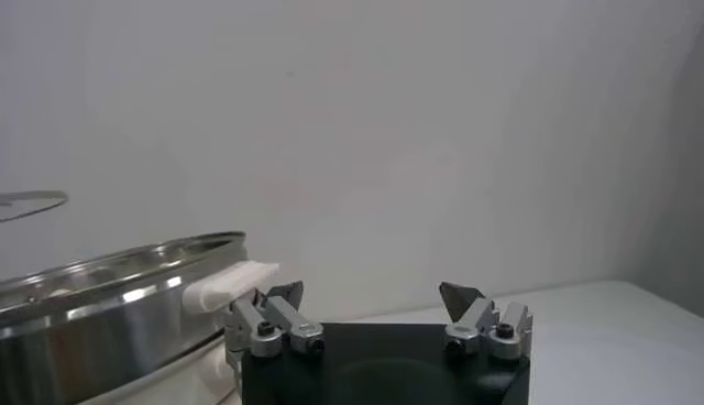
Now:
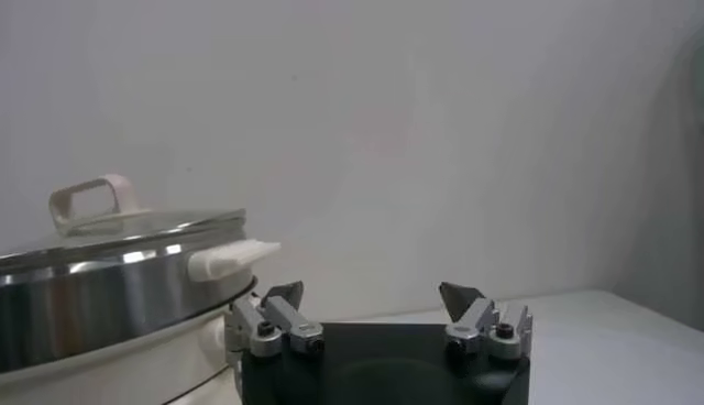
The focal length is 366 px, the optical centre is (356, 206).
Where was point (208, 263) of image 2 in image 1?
[202, 298]
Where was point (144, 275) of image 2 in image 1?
[145, 312]
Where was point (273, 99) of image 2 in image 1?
[272, 98]
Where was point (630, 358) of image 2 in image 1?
[649, 362]
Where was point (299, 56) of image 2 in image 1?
[296, 51]
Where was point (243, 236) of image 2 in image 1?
[243, 255]
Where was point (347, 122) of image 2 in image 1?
[349, 118]
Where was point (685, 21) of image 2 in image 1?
out of view
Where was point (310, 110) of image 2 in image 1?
[311, 107]
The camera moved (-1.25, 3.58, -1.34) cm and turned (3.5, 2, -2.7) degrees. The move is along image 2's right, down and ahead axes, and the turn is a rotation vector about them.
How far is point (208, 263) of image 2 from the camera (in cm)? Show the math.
Same point in image 1: (202, 298)
Lens distortion: small
With the camera's turn undone = (202, 298) rotated by (-3.5, -2, 2.7) degrees = (179, 316)
Parallax in y = 316 - 263 = 53 px
Pixels from centre = 316 - 206 = 110 px
Depth = (focal length × move down - pixels from centre × move ahead) / parallax = (366 × 3.58 - 110 × (-1.34)) / 53 = (1310.28 - (-147.4)) / 53 = 1457.68 / 53 = 27.5 cm
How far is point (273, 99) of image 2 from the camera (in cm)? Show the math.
Same point in image 1: (272, 98)
Lens distortion: small
With the camera's turn undone = (272, 98) rotated by (-3.5, -2, 2.7) degrees = (265, 117)
Parallax in y = 117 - 99 = 18 px
Pixels from centre = 117 - 206 = -89 px
Depth = (focal length × move down - pixels from centre × move ahead) / parallax = (366 × 3.58 - (-89) × (-1.34)) / 18 = (1310.28 - 119.26) / 18 = 1191.02 / 18 = 66.2 cm
